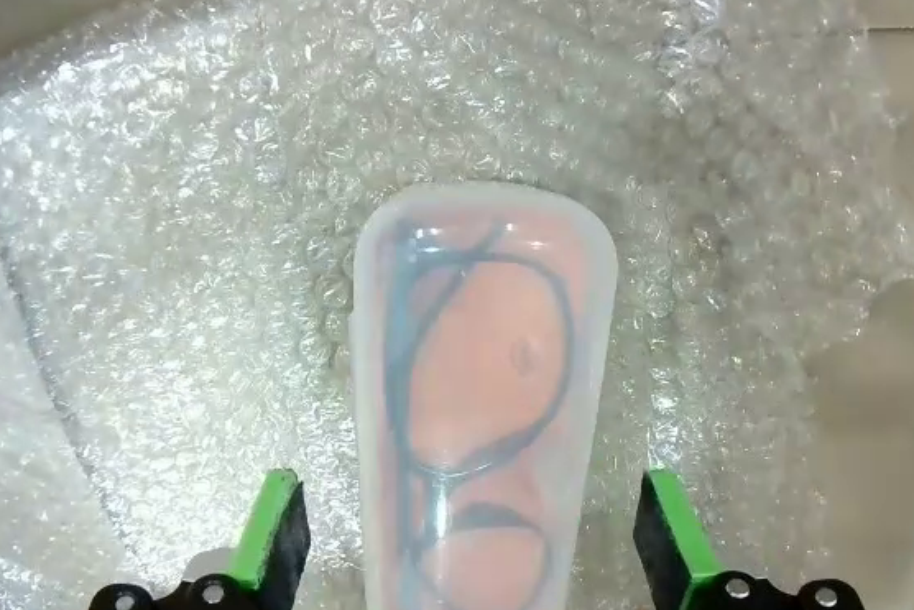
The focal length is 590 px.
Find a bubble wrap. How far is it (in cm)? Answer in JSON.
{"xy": [732, 166], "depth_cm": 12.5}
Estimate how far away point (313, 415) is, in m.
0.16
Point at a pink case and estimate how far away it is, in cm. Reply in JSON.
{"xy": [484, 446], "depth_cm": 14.9}
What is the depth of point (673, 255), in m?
0.14
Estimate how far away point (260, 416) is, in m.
0.16
